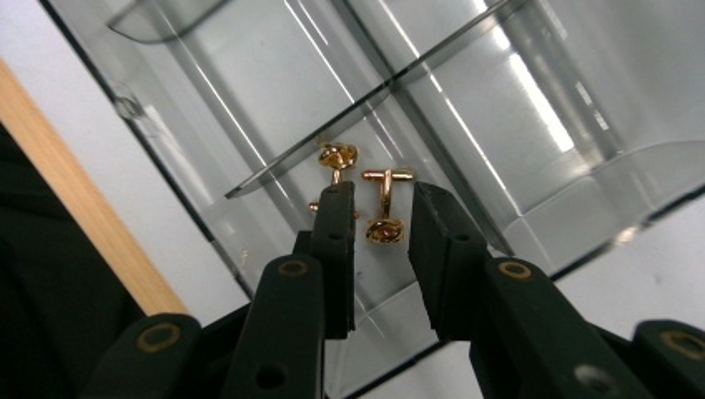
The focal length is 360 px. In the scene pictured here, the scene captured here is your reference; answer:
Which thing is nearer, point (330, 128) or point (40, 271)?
point (330, 128)

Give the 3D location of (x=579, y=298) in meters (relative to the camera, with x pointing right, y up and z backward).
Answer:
(0.082, -0.036, -0.129)

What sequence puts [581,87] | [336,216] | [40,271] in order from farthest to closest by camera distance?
[40,271] → [581,87] → [336,216]

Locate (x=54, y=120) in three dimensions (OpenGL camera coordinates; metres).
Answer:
(-0.109, 0.029, -0.131)

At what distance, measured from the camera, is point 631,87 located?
12.0 centimetres

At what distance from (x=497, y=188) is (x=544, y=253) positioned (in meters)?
0.029

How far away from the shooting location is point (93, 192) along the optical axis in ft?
0.505

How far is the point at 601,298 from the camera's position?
129mm

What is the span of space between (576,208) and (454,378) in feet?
0.250

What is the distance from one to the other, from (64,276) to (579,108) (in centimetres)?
25.1

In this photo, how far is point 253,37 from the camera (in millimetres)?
123

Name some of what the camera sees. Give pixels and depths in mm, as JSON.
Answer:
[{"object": "gold cufflink", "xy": [384, 206], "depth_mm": 128}]

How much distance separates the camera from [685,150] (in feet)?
0.398

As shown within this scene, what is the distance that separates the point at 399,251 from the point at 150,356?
91 mm

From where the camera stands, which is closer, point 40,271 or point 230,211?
point 230,211

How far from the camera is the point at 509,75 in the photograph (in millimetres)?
121

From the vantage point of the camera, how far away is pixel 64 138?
5.18 inches

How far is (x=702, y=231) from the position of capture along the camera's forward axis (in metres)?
0.124
